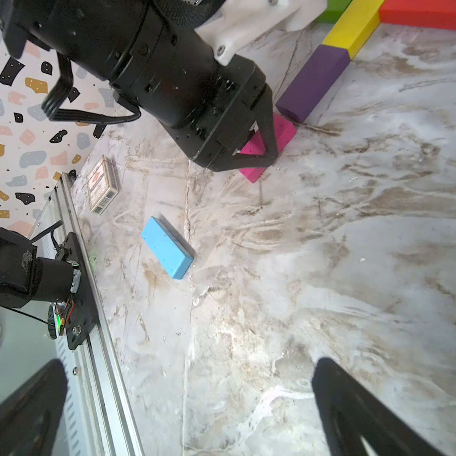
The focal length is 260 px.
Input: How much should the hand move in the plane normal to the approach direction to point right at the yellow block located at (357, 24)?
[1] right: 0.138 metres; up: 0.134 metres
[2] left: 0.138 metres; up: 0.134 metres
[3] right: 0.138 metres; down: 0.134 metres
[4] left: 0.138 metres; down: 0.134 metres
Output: 1
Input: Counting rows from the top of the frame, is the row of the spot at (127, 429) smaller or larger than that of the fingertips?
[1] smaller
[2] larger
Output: 2
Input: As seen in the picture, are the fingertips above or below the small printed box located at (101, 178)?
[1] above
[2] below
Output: 2
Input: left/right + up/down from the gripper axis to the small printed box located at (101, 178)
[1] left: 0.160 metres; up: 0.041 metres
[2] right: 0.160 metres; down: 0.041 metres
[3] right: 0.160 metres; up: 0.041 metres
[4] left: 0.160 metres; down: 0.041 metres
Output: 4
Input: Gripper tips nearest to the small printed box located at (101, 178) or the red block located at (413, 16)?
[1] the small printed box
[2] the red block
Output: 2
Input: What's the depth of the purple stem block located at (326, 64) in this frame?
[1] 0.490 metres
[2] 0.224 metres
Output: 2
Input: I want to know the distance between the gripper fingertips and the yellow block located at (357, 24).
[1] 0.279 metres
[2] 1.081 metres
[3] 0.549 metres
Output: 1
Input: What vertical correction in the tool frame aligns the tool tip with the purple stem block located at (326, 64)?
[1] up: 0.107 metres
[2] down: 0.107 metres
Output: 1
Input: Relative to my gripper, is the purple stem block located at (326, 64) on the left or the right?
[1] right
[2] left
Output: 1
